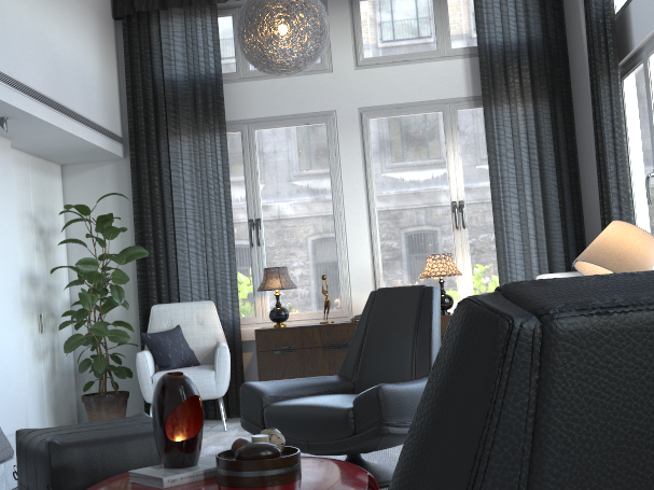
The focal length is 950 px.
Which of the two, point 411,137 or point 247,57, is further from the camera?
point 411,137

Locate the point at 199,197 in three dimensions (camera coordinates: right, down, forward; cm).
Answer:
(-89, -33, 663)

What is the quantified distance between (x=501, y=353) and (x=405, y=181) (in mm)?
5910

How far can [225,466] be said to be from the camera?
2.64 meters

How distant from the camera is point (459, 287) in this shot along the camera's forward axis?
662cm

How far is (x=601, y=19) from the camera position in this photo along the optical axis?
19.4 feet

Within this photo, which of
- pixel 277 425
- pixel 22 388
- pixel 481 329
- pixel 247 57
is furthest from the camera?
pixel 22 388

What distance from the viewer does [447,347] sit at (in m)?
0.88

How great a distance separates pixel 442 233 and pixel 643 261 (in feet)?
9.07

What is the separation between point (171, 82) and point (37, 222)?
53.9 inches

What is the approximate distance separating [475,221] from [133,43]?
2731 millimetres

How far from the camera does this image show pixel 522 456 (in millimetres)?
849

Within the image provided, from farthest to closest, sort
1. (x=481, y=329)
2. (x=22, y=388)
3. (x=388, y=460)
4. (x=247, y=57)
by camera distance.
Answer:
(x=22, y=388) → (x=247, y=57) → (x=388, y=460) → (x=481, y=329)

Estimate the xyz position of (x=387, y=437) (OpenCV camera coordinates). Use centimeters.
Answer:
(23, 74, 368)

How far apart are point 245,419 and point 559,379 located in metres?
3.44

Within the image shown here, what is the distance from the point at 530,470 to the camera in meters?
0.86

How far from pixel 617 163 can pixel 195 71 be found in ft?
9.47

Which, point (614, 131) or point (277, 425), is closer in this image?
point (277, 425)

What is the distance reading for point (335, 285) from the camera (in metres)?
6.70

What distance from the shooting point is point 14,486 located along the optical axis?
4.40 metres

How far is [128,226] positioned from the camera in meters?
6.80

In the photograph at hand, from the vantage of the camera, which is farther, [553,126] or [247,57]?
[553,126]

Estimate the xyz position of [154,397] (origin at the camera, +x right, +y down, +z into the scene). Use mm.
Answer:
(-512, 454, 2811)
